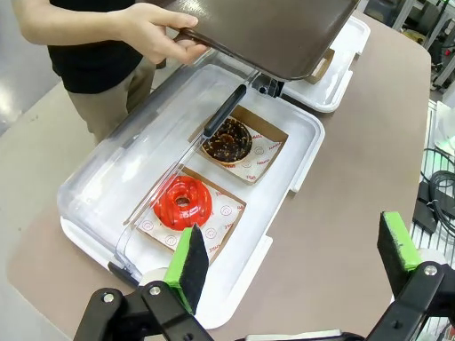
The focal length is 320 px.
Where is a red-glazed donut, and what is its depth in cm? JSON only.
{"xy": [183, 207], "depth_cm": 47.6}
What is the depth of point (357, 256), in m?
0.526
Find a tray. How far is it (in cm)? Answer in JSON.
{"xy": [266, 12], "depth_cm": 54.4}
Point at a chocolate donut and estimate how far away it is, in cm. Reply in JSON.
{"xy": [230, 143], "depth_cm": 57.2}
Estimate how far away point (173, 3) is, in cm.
51.1
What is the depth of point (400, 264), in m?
0.100
